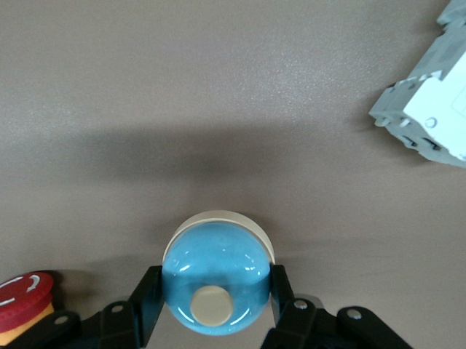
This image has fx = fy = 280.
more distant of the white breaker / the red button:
the red button
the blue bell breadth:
54 mm
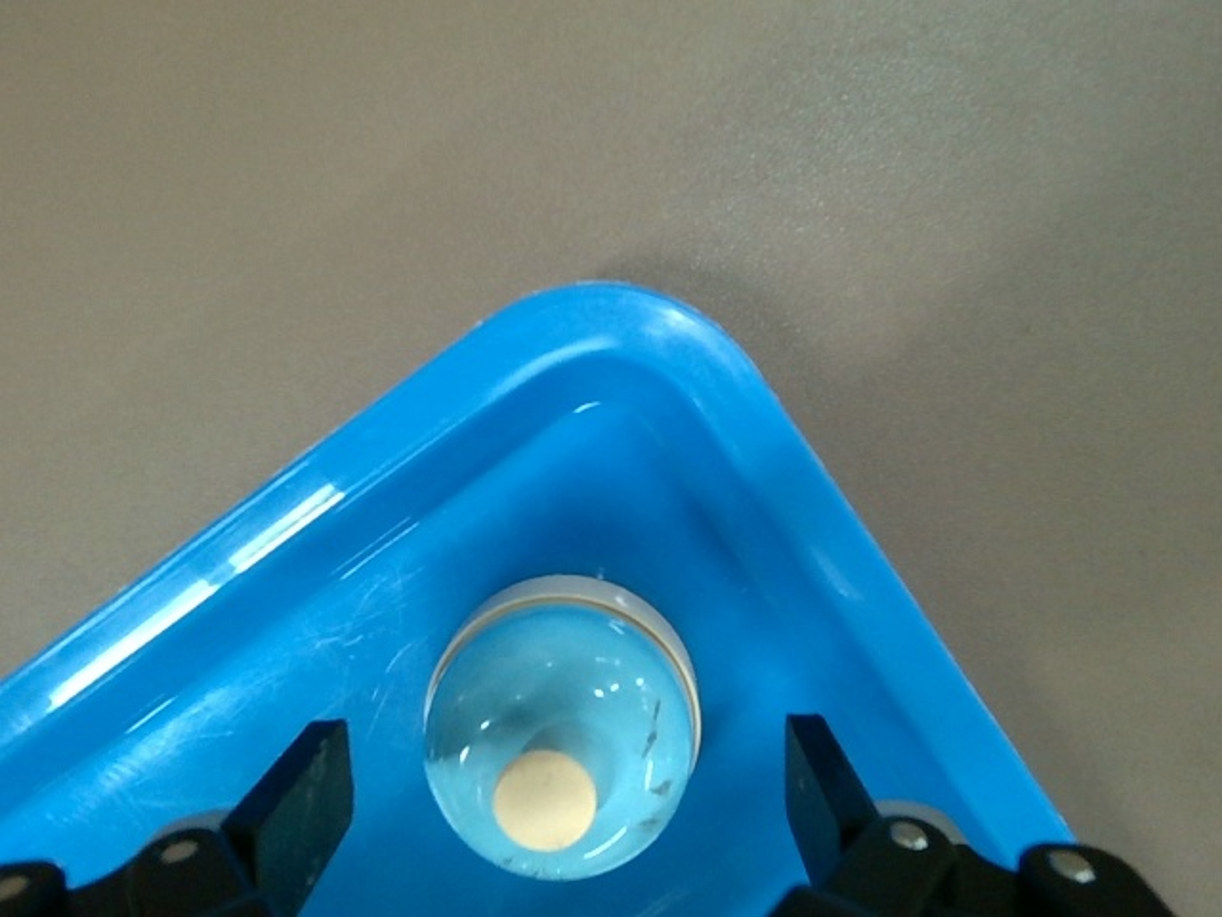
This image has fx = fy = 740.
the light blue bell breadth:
58 mm
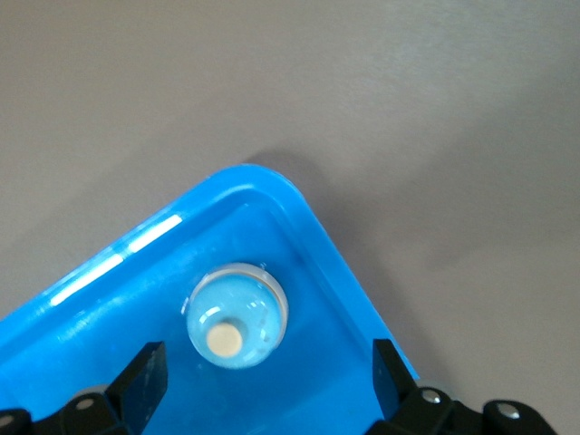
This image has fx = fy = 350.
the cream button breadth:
19 mm
